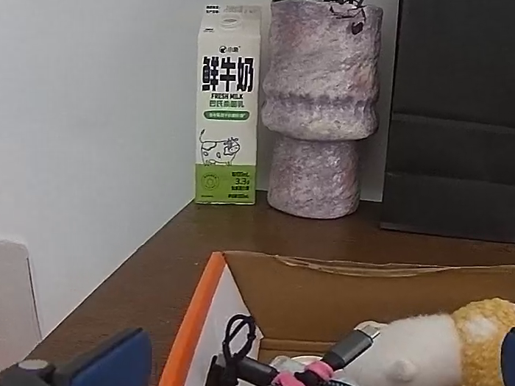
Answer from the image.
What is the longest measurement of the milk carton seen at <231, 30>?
9.2 in
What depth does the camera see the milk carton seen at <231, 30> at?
23.4 in
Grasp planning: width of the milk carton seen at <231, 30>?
2.7 in
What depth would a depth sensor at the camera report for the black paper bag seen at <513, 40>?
21.4 in
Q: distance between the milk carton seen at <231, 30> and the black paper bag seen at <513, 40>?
12.2 in
